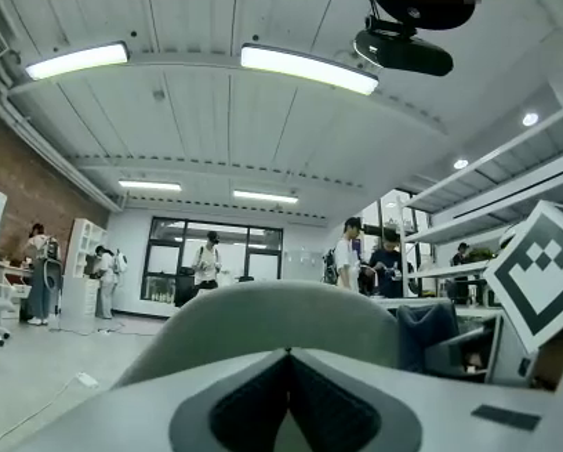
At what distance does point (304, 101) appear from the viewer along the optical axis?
2286mm

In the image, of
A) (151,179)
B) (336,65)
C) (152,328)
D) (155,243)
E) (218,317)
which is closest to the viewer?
(218,317)

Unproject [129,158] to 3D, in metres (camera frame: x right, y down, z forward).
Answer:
(-2.742, -1.266, 3.224)

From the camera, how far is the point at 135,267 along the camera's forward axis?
427.5cm

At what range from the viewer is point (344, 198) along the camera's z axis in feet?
14.899

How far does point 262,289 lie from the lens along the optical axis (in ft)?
0.773

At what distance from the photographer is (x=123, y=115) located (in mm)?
2322

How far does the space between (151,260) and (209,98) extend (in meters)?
3.891

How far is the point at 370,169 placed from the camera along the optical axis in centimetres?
348.0

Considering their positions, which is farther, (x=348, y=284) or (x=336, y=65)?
(x=348, y=284)

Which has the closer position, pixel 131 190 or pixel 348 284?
pixel 348 284

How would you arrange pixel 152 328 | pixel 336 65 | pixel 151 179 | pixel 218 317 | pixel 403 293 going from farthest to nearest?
pixel 151 179 > pixel 152 328 > pixel 403 293 > pixel 336 65 > pixel 218 317

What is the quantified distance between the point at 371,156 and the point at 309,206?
2214 mm

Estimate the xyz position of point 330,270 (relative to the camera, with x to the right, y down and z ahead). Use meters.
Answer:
(0.556, 0.498, 2.276)

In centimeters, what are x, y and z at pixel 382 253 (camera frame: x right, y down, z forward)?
(118.7, 31.1, 226.6)

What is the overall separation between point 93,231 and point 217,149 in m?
3.343

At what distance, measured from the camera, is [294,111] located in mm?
2443

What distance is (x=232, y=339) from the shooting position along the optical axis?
19.5 cm

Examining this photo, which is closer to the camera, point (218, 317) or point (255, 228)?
point (218, 317)

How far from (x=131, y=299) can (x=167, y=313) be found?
93.8 centimetres

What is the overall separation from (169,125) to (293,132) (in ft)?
5.745

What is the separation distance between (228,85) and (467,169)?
101.01 inches

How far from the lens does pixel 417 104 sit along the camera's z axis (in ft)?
6.823
